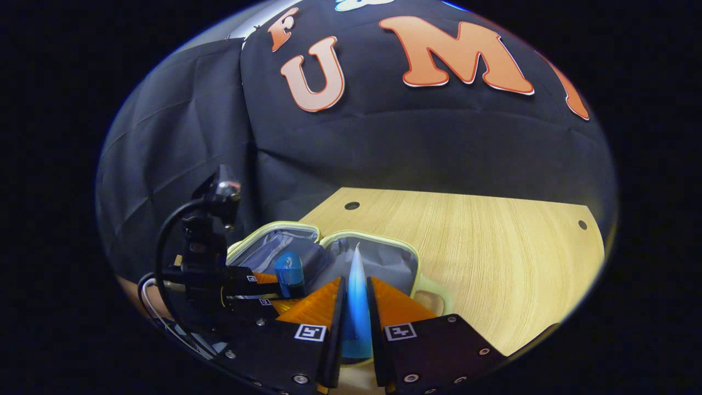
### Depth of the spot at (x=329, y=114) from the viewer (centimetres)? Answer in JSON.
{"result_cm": 52.7}

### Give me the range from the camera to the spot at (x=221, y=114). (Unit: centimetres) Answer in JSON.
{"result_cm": 57.3}

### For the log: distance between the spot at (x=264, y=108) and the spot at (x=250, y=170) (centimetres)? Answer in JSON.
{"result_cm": 36.1}

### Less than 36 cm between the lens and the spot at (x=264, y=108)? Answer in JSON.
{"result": false}

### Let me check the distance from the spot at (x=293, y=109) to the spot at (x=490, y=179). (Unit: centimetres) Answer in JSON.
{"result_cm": 75.8}

